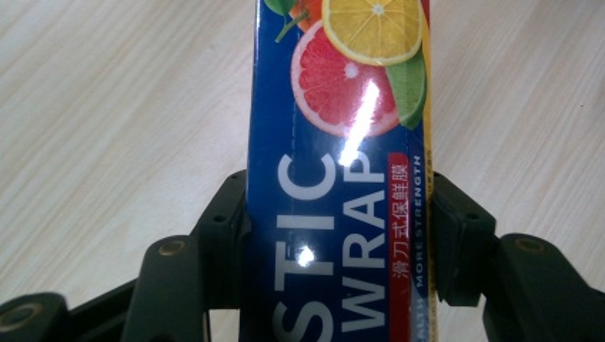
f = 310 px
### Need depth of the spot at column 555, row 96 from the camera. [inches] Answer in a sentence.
In camera coordinates, the spot at column 555, row 96 has a depth of 7.5 inches.

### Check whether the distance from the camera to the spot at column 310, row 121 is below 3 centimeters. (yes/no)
no

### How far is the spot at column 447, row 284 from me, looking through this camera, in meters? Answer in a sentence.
From the viewpoint of this photo, the spot at column 447, row 284 is 0.071 meters away.

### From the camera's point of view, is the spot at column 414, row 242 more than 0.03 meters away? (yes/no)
yes

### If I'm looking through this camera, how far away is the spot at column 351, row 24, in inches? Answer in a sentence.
In camera coordinates, the spot at column 351, row 24 has a depth of 2.9 inches.

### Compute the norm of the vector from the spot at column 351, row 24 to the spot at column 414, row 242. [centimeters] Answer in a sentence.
The spot at column 414, row 242 lies at a distance from the spot at column 351, row 24 of about 5.4 centimeters.

